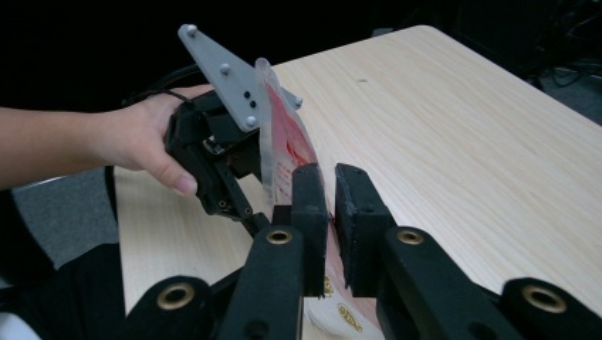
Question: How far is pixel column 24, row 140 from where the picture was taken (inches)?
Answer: Looks like 11.2 inches.

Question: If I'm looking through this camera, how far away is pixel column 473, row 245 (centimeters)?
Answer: Maybe 30.3 centimeters.

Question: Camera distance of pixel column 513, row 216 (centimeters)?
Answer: It's roughly 32.3 centimeters from the lens.

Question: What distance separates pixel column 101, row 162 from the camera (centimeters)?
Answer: The camera is 28.1 centimeters from pixel column 101, row 162.

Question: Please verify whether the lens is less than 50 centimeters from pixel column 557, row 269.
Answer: Yes.

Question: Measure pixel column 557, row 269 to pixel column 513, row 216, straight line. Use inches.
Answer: Estimated: 2.4 inches.

